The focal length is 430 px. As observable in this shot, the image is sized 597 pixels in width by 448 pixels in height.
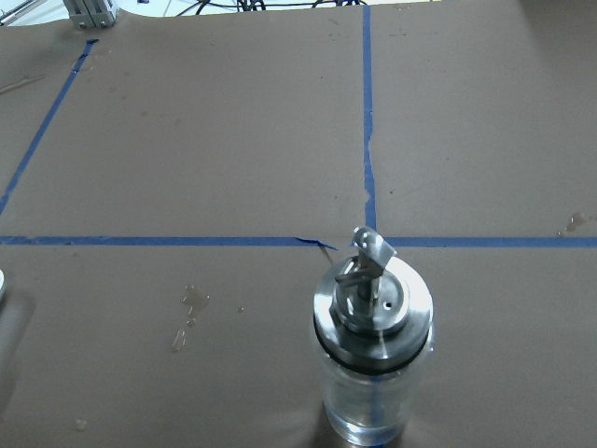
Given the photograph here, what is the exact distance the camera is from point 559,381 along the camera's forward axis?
0.314 meters

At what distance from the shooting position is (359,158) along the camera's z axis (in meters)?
0.457

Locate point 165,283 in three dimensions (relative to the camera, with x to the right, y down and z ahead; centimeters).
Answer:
(-12.2, 5.5, 39.2)

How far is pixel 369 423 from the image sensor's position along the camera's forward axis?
0.247 meters

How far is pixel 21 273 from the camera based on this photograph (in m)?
0.413

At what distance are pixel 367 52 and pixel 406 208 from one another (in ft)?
0.829

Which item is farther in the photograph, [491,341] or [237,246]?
[237,246]

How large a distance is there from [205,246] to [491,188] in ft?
0.923

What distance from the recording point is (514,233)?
38.8 centimetres

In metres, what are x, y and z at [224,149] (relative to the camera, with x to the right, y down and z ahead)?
(-0.084, -0.081, 0.482)

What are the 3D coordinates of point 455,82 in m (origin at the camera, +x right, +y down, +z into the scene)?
(0.185, -0.166, 0.510)

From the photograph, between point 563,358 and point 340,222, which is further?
point 340,222

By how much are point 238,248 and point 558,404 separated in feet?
0.925

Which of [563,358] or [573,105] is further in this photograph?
[573,105]

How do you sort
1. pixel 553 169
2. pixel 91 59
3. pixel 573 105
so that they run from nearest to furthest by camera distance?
pixel 553 169 → pixel 573 105 → pixel 91 59

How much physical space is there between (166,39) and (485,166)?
0.470 meters

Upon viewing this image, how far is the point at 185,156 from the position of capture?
482 mm

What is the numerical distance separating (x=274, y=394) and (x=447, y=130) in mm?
324

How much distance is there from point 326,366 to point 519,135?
370mm

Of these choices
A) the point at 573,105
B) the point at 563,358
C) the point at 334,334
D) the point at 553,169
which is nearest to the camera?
the point at 334,334

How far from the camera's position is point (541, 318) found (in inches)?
13.46

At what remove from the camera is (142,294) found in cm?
38.7

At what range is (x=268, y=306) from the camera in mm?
369
